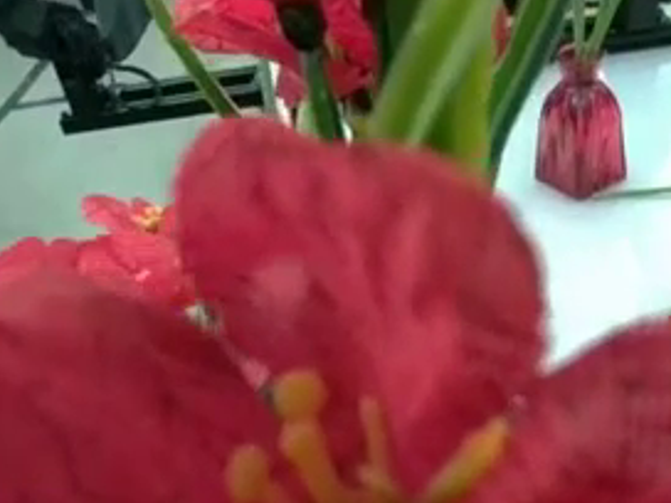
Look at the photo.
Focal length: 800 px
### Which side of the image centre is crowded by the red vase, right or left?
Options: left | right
right

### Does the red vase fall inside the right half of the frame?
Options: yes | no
yes

